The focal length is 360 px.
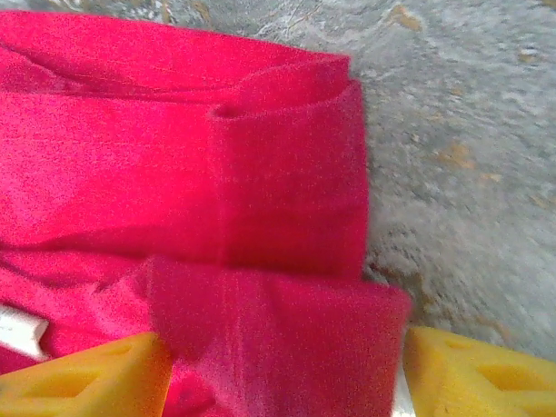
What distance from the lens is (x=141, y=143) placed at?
112mm

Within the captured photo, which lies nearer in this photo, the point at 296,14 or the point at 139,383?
the point at 139,383

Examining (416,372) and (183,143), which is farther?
(183,143)

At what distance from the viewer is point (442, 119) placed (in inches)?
3.70

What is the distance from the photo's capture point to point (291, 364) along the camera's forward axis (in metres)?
0.075

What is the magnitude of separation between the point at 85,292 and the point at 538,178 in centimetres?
13.4

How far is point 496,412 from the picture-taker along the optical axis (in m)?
0.055

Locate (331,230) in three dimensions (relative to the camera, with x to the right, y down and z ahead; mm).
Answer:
(14, 6, 95)

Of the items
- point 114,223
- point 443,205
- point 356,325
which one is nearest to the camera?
point 356,325

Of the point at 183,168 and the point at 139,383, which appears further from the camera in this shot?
the point at 183,168

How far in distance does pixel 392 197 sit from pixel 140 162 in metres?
0.078

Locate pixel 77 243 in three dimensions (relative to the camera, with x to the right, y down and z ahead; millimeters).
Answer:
(-69, 12, 122)

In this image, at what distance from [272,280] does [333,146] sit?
0.037m

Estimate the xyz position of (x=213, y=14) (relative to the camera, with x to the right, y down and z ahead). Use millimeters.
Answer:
(-20, -61, 111)

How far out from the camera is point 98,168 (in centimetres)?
11.6

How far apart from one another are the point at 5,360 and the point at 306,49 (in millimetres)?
154

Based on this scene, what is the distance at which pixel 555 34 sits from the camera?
0.276ft

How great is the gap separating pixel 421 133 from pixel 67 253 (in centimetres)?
11.8

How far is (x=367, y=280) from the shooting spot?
10.5cm

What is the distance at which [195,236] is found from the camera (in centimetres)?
11.1

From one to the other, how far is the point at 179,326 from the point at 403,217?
0.066 metres

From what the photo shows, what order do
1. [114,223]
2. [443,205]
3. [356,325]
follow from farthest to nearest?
[114,223] > [443,205] > [356,325]

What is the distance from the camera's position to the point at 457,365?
68 millimetres
